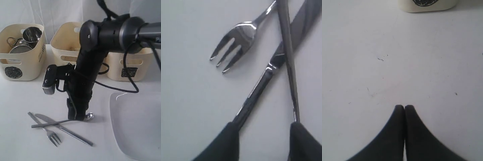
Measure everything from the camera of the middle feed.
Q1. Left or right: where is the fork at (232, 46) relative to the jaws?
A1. Left, as far as I can tell.

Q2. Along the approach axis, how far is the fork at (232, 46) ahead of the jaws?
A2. 0.098 m or so.

